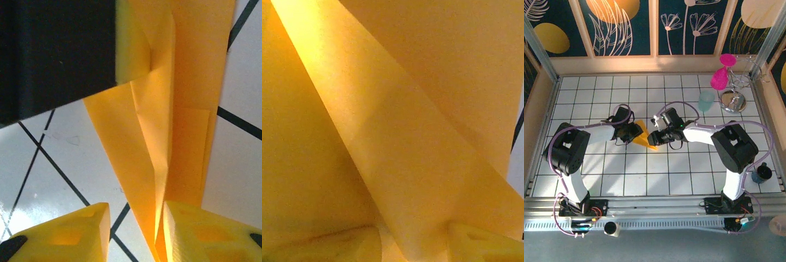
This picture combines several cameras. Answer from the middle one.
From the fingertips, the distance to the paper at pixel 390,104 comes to five centimetres.
